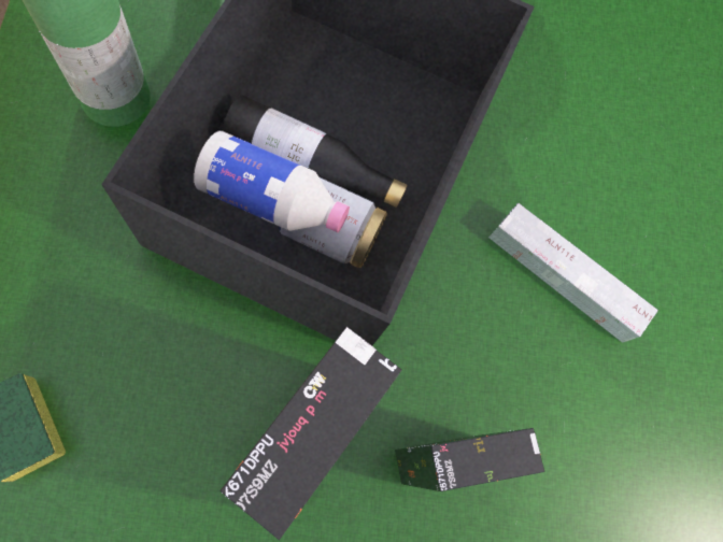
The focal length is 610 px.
Prompt: I'd like the distance from the camera to pixel [247, 62].
Response: 30.4 inches

Prompt: Between the box seen at [573, 274] and the sponge seen at [14, 427], which is nearer the lens?
Response: The sponge

Prompt: How far is pixel [373, 220] from where the picture was taken?
Response: 26.8 inches

Prompt: I wonder if pixel [468, 117] is further away from the camera than the bottle seen at [308, 148].
Response: Yes

